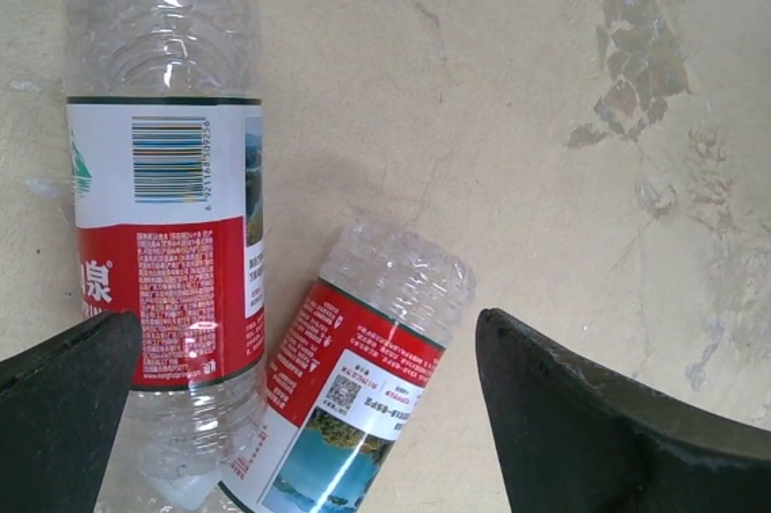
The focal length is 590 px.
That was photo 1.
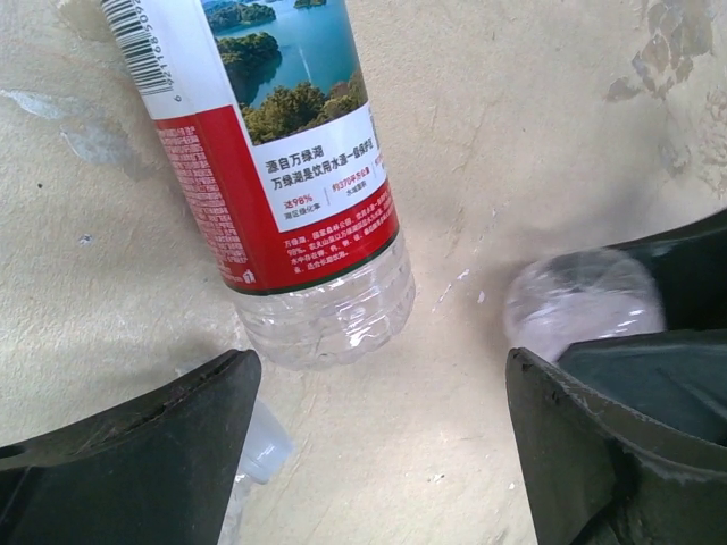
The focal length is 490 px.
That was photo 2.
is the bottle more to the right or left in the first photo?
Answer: left
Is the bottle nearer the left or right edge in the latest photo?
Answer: left
